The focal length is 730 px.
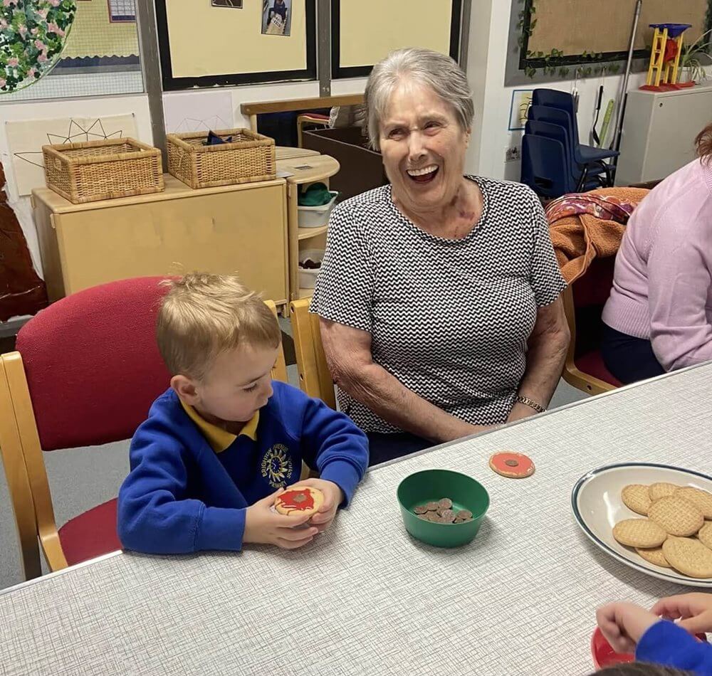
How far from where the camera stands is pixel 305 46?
3529 millimetres

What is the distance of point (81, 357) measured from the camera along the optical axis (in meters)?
1.26

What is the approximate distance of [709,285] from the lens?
1593mm

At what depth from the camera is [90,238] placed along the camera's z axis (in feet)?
9.03

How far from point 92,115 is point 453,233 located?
224 centimetres

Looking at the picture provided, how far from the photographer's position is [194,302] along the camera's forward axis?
3.32 feet

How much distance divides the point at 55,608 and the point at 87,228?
215 centimetres

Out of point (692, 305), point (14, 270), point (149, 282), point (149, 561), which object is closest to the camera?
point (149, 561)

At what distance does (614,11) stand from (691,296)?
3578mm

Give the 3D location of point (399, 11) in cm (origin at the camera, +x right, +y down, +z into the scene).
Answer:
(22, -167, 372)

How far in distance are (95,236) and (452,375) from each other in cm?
181

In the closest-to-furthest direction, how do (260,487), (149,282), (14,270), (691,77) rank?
1. (260,487)
2. (149,282)
3. (14,270)
4. (691,77)

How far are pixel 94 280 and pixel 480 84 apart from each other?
8.23ft

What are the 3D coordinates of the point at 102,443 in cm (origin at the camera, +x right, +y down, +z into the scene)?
(-47, 19, 134)

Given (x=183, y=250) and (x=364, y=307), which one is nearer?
(x=364, y=307)

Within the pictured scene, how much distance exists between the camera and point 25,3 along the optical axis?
2836 millimetres

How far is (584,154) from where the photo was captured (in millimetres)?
4199

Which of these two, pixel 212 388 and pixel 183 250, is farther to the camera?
pixel 183 250

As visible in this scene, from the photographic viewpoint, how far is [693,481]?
1022 millimetres

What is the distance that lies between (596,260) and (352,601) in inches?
52.0

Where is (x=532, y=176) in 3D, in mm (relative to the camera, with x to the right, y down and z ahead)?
(1002, -913, 4121)

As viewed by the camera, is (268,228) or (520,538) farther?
(268,228)

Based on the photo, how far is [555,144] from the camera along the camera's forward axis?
3.91 metres
